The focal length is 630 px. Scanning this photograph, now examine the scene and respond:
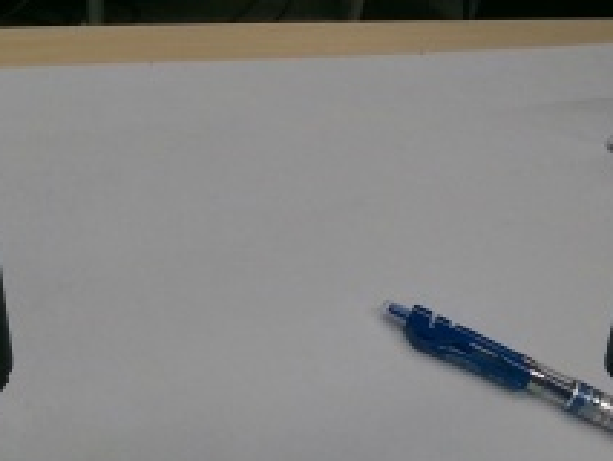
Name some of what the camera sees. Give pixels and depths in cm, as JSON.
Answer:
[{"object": "pen", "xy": [551, 387], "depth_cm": 24.2}]

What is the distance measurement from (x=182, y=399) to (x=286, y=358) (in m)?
0.042

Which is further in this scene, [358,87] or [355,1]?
[355,1]

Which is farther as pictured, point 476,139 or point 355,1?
point 355,1

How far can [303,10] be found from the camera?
2025 millimetres

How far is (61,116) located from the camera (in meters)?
0.323

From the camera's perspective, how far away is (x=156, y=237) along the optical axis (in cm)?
26.8

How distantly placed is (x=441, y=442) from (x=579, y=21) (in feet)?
1.789

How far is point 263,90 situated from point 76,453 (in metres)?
0.254

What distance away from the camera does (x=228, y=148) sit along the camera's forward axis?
331mm

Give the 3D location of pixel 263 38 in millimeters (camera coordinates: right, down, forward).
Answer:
(-34, -146, 478)

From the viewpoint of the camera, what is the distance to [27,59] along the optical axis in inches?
15.30

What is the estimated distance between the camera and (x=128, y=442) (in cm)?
19.4

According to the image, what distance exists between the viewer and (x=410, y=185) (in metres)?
0.336

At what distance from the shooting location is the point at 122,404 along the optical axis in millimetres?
204

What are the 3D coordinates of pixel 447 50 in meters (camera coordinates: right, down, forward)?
(0.115, -0.148, 0.523)

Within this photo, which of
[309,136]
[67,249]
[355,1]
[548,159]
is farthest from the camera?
[355,1]

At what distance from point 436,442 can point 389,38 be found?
0.380m
